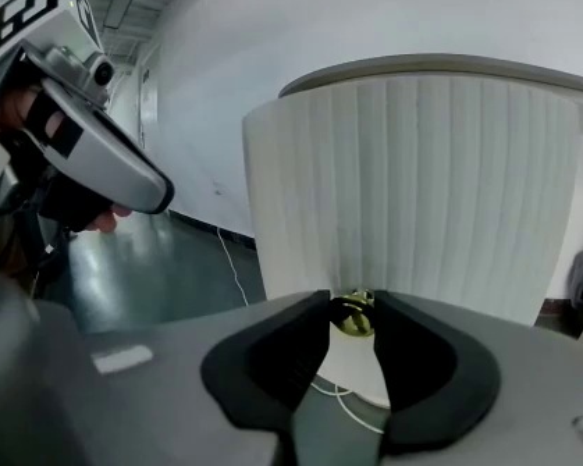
The estimated depth of the surface at column 216, row 29 from the camera is four feet.
Seen from the camera, of the surface at column 170, row 173 and the surface at column 244, row 255 the further one is the surface at column 170, row 173.
Judging by eye, the surface at column 177, row 262 is five feet from the camera.
The camera is separated from the surface at column 249, row 263 by five feet.
The estimated depth of the surface at column 196, row 220 from the camera is seven feet.
Going straight from the surface at column 176, row 63 to the surface at column 177, row 262 covers six feet.
The surface at column 176, row 63 appears at a camera distance of five feet.
The surface at column 216, row 29 and the surface at column 249, row 263 are six feet apart.
